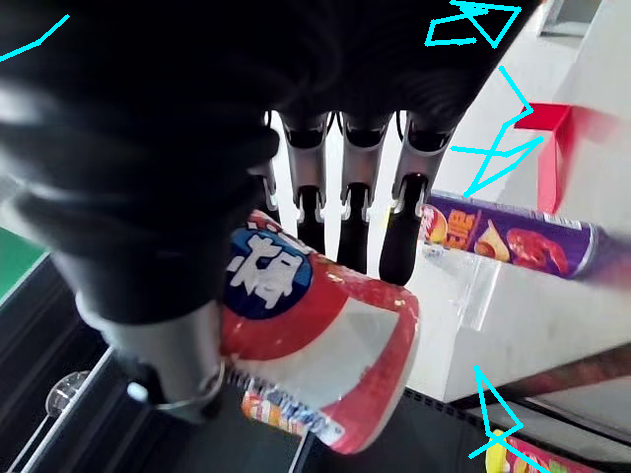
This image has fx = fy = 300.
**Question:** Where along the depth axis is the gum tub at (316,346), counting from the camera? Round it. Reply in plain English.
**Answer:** Around 8 cm.

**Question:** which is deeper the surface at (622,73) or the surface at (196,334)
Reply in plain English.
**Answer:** The surface at (622,73) lies farther out.

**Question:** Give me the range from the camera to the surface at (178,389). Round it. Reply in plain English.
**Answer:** I'd say 7 cm.

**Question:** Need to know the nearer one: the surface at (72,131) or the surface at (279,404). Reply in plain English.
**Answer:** The surface at (72,131) is the nearer one.

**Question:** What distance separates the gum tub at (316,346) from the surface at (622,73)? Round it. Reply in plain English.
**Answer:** Roughly 48 cm.

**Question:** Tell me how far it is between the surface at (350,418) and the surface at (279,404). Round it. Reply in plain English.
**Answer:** That's roughly 2 cm.

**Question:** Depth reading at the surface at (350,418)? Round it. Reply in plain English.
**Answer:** Roughly 8 cm.

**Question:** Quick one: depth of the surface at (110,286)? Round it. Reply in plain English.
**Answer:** The depth is 6 cm.

